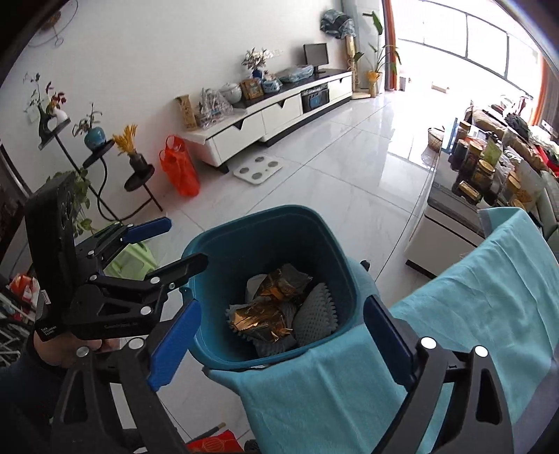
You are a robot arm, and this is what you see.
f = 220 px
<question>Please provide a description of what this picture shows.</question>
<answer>A black gripper device is positioned over an open teal bin containing crumpled wrappers and paper-like waste, in a tiled room with plants, a white low cabinet and a table covered by a light blue cloth.</answer>
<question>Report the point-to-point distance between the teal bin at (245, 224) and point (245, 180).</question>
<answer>48.5 inches</answer>
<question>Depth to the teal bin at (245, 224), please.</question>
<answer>11.8 inches</answer>
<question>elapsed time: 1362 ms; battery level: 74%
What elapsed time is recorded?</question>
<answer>The recorded elapsed time is 1362 ms.</answer>
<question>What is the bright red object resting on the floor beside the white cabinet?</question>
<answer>It appears to be a red bag.</answer>
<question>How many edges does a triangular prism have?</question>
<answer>Nine edges</answer>
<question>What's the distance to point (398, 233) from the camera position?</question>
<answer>40.4 inches</answer>
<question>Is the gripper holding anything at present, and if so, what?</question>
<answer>The gripper does not appear to be holding anything, as its jaws are open above the bin.</answer>
